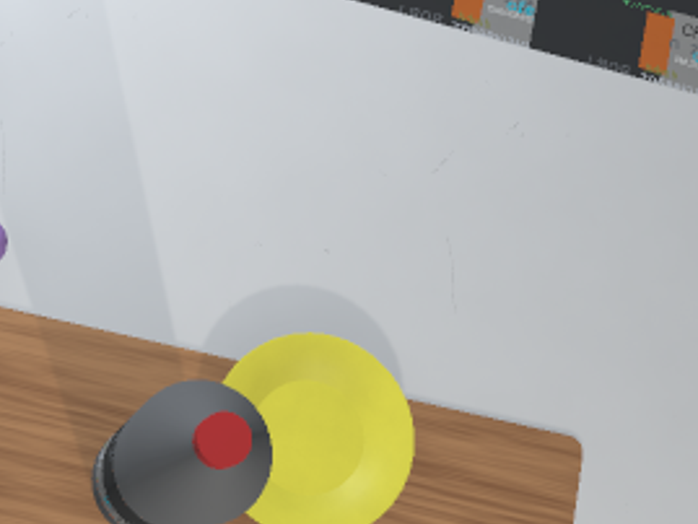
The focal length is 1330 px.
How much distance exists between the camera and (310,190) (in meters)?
1.098

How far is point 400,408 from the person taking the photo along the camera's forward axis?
105.4cm

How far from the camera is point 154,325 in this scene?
1.037 meters

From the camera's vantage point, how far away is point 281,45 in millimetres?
1121
